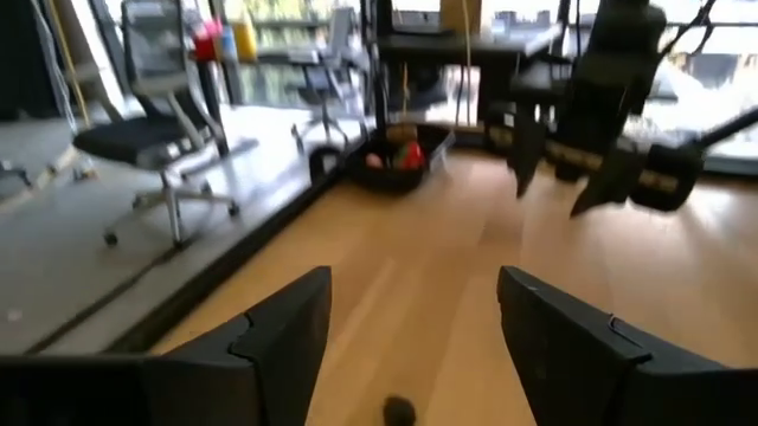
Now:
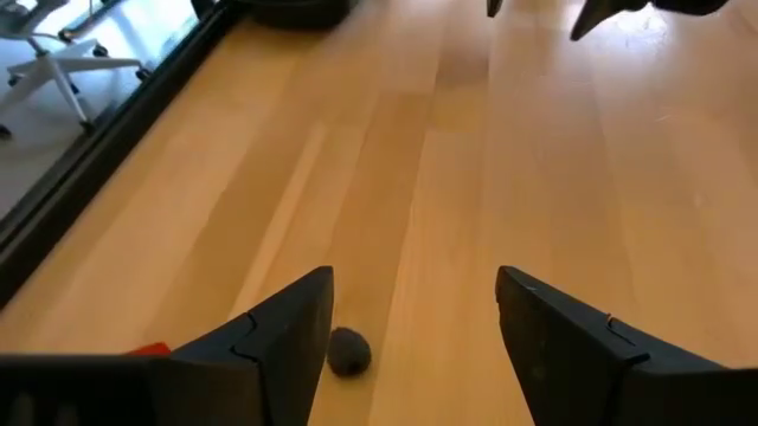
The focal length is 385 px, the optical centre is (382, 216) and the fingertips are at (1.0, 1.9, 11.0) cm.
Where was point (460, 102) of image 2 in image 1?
[497, 255]
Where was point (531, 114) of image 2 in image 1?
[552, 270]
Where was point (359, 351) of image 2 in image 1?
[407, 412]
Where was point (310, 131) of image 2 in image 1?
[383, 263]
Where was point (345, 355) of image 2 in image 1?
[394, 414]
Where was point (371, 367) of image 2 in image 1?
[416, 423]
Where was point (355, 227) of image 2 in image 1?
[411, 331]
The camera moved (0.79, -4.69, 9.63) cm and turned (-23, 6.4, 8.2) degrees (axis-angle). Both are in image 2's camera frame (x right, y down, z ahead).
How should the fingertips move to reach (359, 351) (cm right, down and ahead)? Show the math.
In image 1: (407, 412)
Lens distortion: small
Without the rotation = (407, 412) rotated by (23, -6.4, -8.2) degrees = (377, 241)
Disparity in y = 241 − 351 = -110 px
Pixels from centre = 241 − 216 = 25 px
Depth = (focal length × move down − pixels from centre × move ahead) ÷ disparity = (385 × (-4.69) − 25 × 9.63) ÷ (-110) = (-1805.65 − 240.75) ÷ (-110) = -2046.4 ÷ (-110) = 18.6 cm
Right of the camera = (x − centre x) × depth ÷ focal length = (359 − 382) × 18.6 ÷ 385 = -1.1 cm
Down from the camera = (y − centre y) × depth ÷ focal length = (351 − 216) × 18.6 ÷ 385 = 6.5 cm
Offset = (right, down, depth) − fingertips = (-1.1, 6.5, 18.6) − (1.0, 1.9, 11.0) = (-2.1, 4.6, 7.6) cm
Would closing now pinch that exact spot? no
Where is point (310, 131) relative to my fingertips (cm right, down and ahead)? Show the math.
In image 1: (383, 263)
Lens distortion: small
Without the rotation = (383, 263) rotated by (23, -6.4, -8.2) degrees = (334, 108)
Disparity in x = 334 − 310 = 24 px
Pixels from centre = 334 − 382 = -48 px
Depth = (focal length × move right − pixels from centre × move ahead) ÷ disparity = (385 × 0.79 − (-48) × 9.63) ÷ 24 = (304.15 − (-462.24)) ÷ 24 = 766.39 ÷ 24 = 31.9 cm
Right of the camera = (x − centre x) × depth ÷ focal length = (310 − 382) × 31.9 ÷ 385 = -6.0 cm
Down from the camera = (y − centre y) × depth ÷ focal length = (131 − 216) × 31.9 ÷ 385 = -7.0 cm
Offset = (right, down, depth) − fingertips = (-6.0, -7.0, 31.9) − (1.0, 1.9, 11.0) = (-7.0, -8.9, 20.9) cm
Would closing now pinch that exact spot? no
